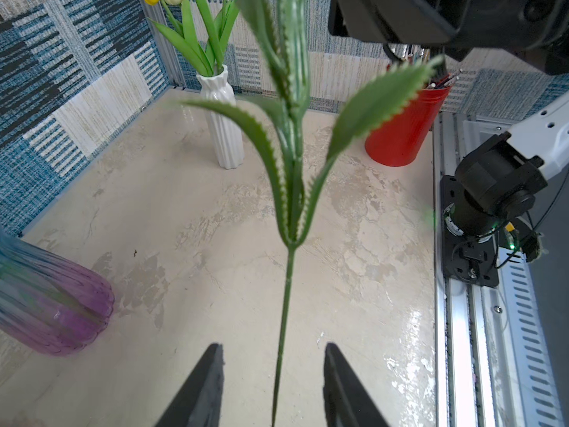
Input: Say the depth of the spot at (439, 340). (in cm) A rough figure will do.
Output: 36 cm
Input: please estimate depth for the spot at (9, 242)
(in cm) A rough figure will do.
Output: 25 cm
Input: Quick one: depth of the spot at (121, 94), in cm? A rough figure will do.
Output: 64 cm
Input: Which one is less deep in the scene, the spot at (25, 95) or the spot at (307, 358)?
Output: The spot at (307, 358)
